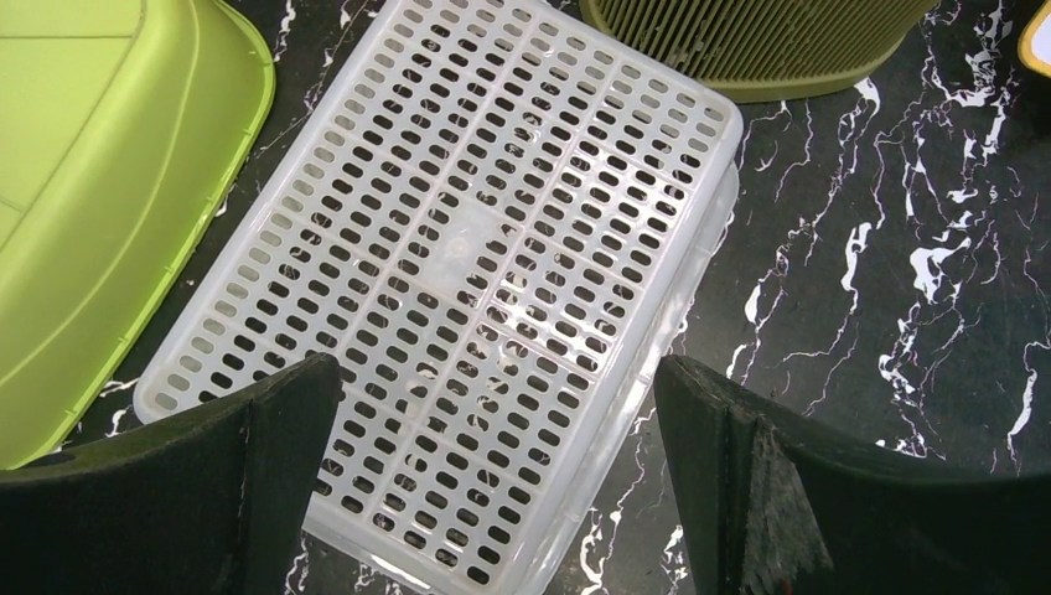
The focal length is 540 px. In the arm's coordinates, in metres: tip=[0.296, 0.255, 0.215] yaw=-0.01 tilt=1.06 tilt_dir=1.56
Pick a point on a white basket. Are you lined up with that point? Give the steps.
White basket: pixel (476, 238)
Spot straight below the gripper: (501, 380)
Error right in the picture ≈ -0.012 m
Error up in the picture ≈ 0.067 m
Picture right, in the arm's axes = (cos(yaw), sin(yaw)) = (cos(-0.01), sin(-0.01)) = (1.000, -0.010)
Picture up, in the arm's axes = (-sin(yaw), cos(yaw)) = (0.010, 1.000)
Move = error right × picture right + error up × picture up = -0.012 × (1.000, -0.010) + 0.067 × (0.010, 1.000) = (-0.011, 0.067) m
Goal = tip + move = (0.296, 0.255) + (-0.011, 0.067) = (0.285, 0.322) m
Length of the move = √((-0.011)² + 0.067²) = 0.068 m
Lined up (within 0.02 m)? 0.068 ≥ 0.02, so no
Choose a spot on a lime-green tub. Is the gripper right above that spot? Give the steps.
Lime-green tub: pixel (136, 89)
Spot straight below the gripper: (501, 380)
Error right in the picture ≈ -0.195 m
Error up in the picture ≈ 0.154 m
Picture right, in the arm's axes = (cos(yaw), sin(yaw)) = (cos(-0.01), sin(-0.01)) = (1.000, -0.010)
Picture up, in the arm's axes = (-sin(yaw), cos(yaw)) = (0.010, 1.000)
Move = error right × picture right + error up × picture up = -0.195 × (1.000, -0.010) + 0.154 × (0.010, 1.000) = (-0.193, 0.156) m
Goal = tip + move = (0.296, 0.255) + (-0.193, 0.156) = (0.103, 0.411) m
Length of the move = √((-0.193)² + 0.156²) = 0.248 m
Lined up (within 0.02 m)? 0.248 ≥ 0.02, so no
